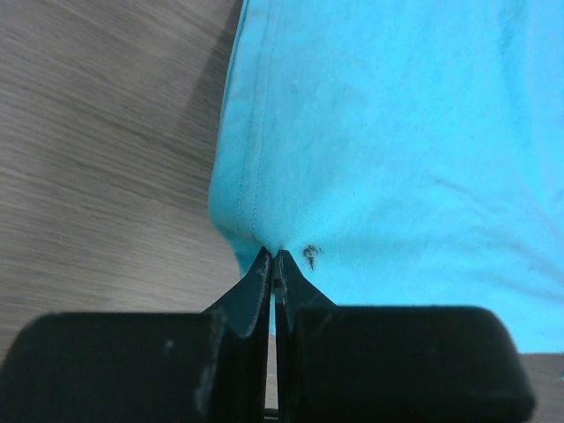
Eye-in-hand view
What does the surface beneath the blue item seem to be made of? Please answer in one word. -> Wood
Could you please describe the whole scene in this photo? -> A bright blue piece of fabric lies loosely folded on a grey-brown surface with a wood-grain look. The dark jaws of a gripper reach in from the bottom of the view, with their tips at the fabric's edge. There is a small dark mark on the fabric near the tips.
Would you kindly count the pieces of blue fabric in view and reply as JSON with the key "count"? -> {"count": 1}
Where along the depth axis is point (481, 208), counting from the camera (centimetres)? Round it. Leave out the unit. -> 27
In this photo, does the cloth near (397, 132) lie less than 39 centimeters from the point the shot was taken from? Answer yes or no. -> yes
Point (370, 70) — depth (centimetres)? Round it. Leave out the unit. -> 22
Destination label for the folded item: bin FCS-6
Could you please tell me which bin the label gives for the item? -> Bin FCS-6
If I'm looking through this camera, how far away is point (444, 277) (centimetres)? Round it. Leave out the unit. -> 27
